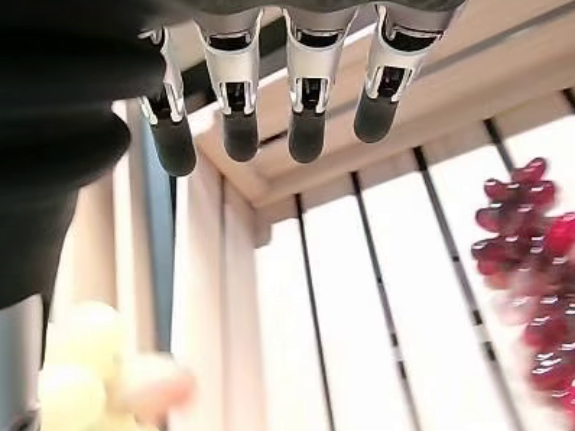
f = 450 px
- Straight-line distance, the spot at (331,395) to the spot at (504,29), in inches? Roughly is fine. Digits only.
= 14
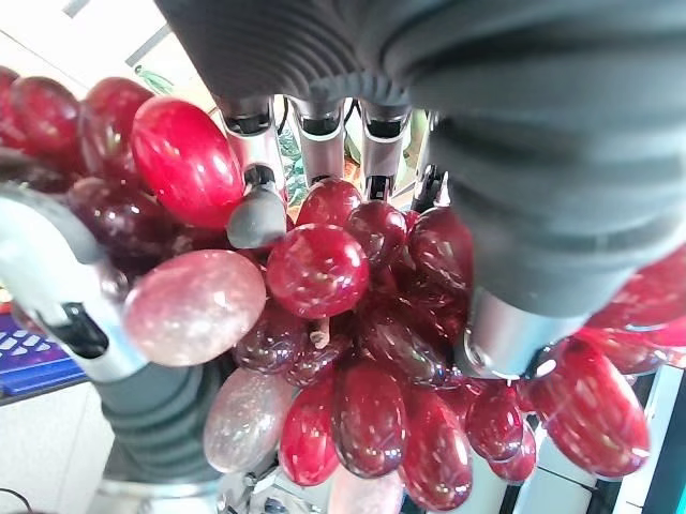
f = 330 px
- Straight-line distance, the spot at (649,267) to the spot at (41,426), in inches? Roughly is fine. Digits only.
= 47
